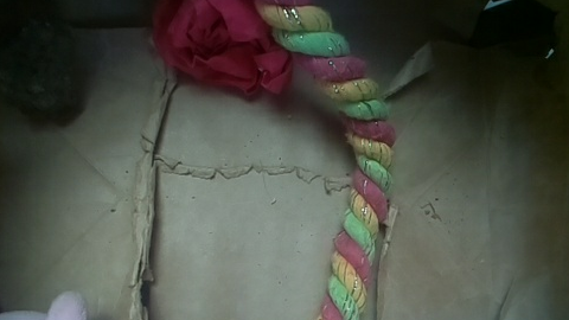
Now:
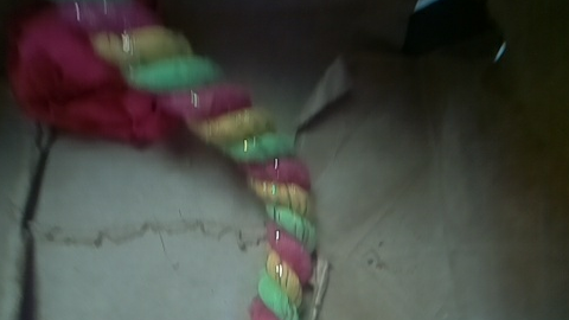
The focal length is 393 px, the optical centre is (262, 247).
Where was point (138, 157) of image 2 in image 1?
[248, 109]
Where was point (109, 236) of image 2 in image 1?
[221, 172]
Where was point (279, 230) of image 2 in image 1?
[367, 179]
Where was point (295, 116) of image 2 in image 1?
[385, 87]
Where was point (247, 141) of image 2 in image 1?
[360, 104]
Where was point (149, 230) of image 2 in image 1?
[254, 170]
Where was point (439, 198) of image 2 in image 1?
[487, 167]
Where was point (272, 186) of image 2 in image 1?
[368, 143]
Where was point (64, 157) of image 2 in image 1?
[185, 101]
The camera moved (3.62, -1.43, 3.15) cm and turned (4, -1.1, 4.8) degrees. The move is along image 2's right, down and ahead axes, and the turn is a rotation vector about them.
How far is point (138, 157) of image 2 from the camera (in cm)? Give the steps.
Same point in image 1: (248, 109)
Lens distortion: small
Corrected for the turn = (248, 109) rotated by (-4, 1.1, -4.8) degrees = (246, 140)
Parallax in x = 246 - 138 = 108 px
Pixels from centre = 246 - 262 = -16 px
Depth = (focal length * move right - pixels from centre * move ahead) / parallax = (393 * 3.62 - (-16) * 3.15) / 108 = (1422.66 - (-50.4)) / 108 = 1473.06 / 108 = 13.6 cm
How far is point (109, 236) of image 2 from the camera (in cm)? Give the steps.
Same point in image 1: (221, 172)
Lens distortion: small
Corrected for the turn = (221, 172) rotated by (-4, 1.1, -4.8) degrees = (224, 204)
Parallax in x = 224 - 109 = 115 px
Pixels from centre = 224 - 262 = -38 px
Depth = (focal length * move right - pixels from centre * move ahead) / parallax = (393 * 3.62 - (-38) * 3.15) / 115 = (1422.66 - (-119.7)) / 115 = 1542.36 / 115 = 13.4 cm
